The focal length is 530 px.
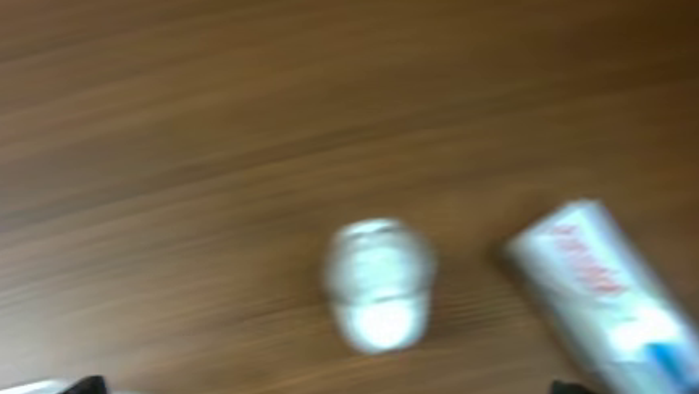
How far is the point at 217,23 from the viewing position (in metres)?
0.40

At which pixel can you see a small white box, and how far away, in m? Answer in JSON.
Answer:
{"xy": [617, 326], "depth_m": 0.294}

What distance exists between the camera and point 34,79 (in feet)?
1.27

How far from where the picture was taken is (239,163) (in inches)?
14.26

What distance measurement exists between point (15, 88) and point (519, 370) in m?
0.41

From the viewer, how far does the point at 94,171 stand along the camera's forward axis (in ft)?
1.19

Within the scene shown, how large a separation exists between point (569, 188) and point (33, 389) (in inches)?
14.47

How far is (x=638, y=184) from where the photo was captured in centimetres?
34.9

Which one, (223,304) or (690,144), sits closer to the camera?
(223,304)

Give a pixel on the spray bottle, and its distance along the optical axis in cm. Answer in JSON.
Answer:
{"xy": [381, 281], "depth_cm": 21.8}

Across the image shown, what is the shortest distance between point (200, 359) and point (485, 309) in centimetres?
18.0

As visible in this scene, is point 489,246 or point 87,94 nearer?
point 489,246

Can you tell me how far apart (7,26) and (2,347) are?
24.5 centimetres

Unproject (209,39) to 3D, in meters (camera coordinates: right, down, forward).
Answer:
(-0.105, -0.118, 0.394)

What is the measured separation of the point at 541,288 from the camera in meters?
0.31

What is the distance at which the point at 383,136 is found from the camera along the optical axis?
14.37 inches

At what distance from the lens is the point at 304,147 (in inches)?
14.34

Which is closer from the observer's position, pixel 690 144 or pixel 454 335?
pixel 454 335

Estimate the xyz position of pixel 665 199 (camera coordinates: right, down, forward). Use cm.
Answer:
(20.8, 0.2, 34.5)
